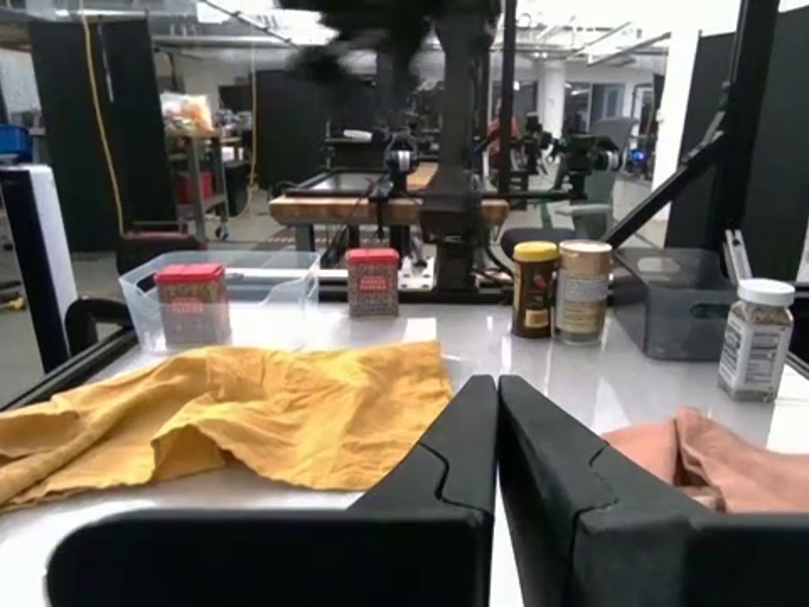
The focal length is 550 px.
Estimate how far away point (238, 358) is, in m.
0.52
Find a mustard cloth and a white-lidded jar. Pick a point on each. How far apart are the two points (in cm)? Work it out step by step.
Mustard cloth: at (321, 415), depth ≈ 45.6 cm
White-lidded jar: at (759, 317), depth ≈ 47.7 cm
Difference across the image ≈ 38.8 cm
Depth difference = 47.7 - 45.6 = 2.1 cm
Straight-line distance = √(difference across the image² + depth difference²) = √(38.8² + 2.1²) = 38.9 cm
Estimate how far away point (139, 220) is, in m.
3.58
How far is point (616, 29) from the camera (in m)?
3.82
